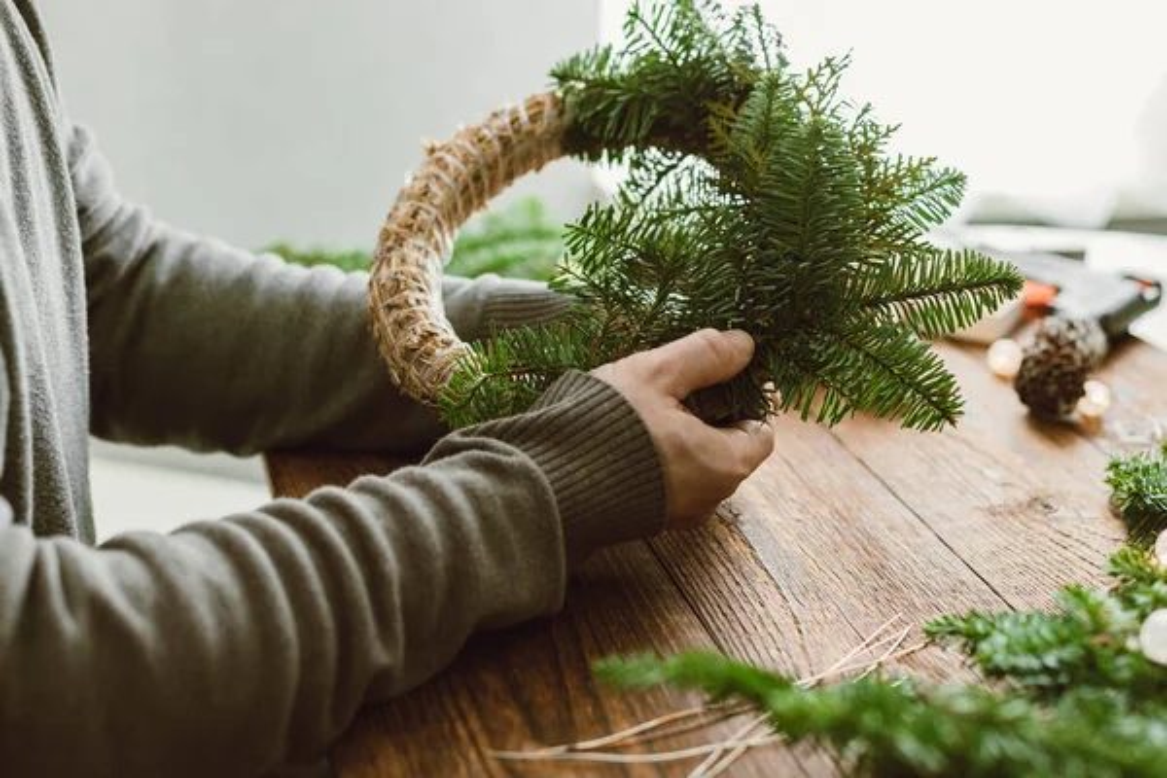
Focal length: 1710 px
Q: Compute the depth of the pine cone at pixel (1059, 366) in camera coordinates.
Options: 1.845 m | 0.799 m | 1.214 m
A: 1.214 m
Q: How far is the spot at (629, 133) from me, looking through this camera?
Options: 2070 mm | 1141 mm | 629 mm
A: 1141 mm
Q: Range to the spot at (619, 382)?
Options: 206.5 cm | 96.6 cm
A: 96.6 cm
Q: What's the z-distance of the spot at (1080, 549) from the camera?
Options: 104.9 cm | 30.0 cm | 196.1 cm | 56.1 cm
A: 104.9 cm
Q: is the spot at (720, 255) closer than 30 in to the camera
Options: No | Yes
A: No
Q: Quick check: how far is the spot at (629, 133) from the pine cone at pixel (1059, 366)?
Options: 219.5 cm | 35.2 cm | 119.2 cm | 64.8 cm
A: 35.2 cm
